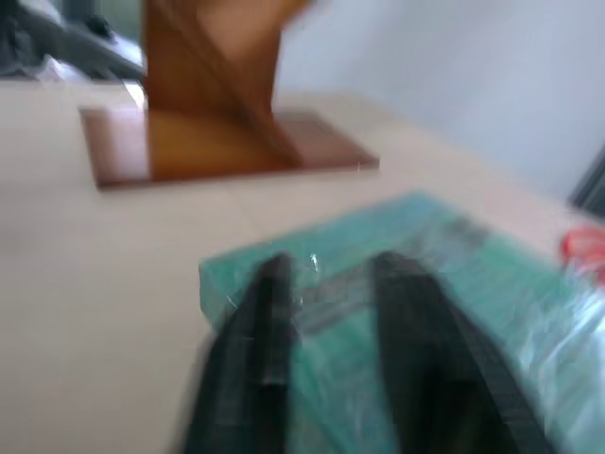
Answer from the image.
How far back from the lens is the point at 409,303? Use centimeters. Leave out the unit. 7.2
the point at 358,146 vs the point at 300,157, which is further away point at 358,146
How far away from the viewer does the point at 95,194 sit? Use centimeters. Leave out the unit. 29.1
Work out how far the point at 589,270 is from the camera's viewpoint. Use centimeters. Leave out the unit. 28.7
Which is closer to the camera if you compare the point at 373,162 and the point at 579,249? point at 579,249
